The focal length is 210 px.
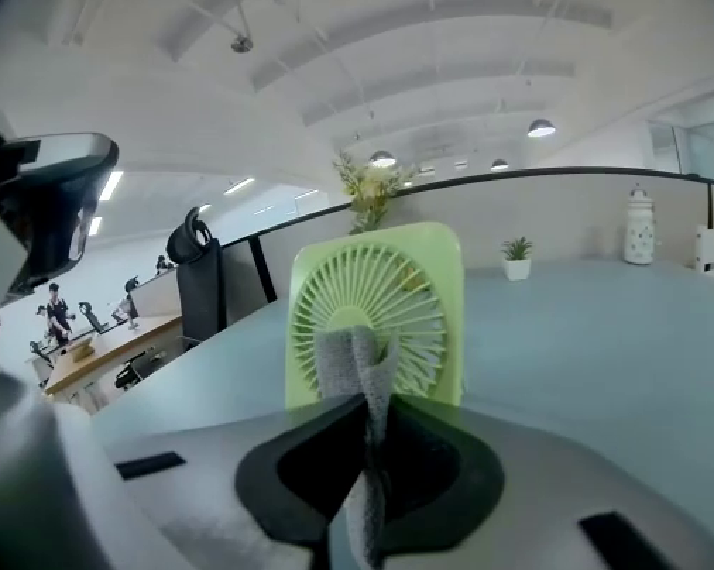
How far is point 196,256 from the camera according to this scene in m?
0.689

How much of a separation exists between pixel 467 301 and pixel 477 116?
561.6 centimetres

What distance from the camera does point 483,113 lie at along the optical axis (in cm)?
351.6

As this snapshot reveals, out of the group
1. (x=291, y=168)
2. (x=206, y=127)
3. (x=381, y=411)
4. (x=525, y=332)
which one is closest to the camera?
(x=381, y=411)

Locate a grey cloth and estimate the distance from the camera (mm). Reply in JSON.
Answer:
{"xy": [359, 359], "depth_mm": 105}

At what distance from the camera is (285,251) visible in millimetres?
712

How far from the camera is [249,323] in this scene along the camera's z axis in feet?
1.691

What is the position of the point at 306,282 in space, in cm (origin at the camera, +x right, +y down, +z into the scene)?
(-3.7, -0.2, 15.6)

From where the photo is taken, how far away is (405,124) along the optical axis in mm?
4134

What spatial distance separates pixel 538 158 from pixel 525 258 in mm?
6369

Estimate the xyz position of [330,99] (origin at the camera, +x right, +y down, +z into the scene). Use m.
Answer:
(-0.553, -3.379, 3.170)

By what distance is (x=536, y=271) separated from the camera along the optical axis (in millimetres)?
388

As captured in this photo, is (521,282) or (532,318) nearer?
(532,318)

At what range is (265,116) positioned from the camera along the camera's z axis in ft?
8.991

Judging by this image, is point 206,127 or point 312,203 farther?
point 312,203

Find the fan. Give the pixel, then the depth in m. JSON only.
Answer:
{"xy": [377, 306], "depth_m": 0.120}

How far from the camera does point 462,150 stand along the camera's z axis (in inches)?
185.26

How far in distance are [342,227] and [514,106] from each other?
5527 mm

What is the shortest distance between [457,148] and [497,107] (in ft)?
5.051
